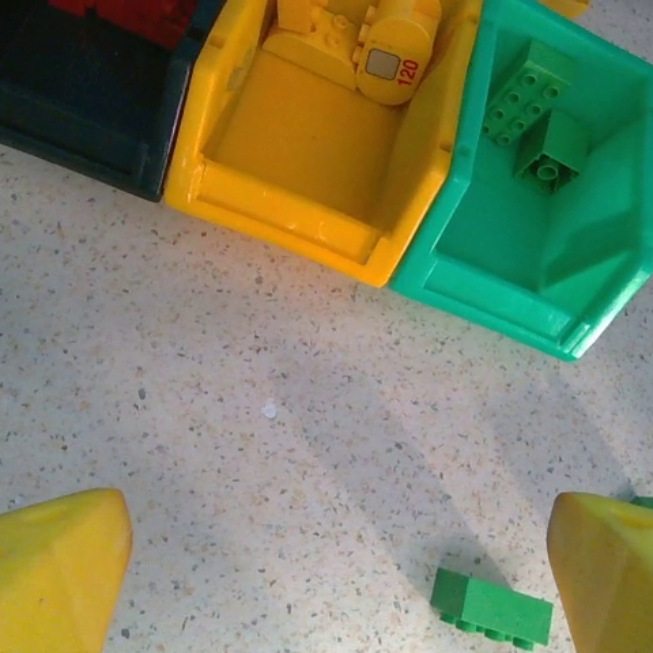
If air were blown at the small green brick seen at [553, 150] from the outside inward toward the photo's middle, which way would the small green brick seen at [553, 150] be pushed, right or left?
left
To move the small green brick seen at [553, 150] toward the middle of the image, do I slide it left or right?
left
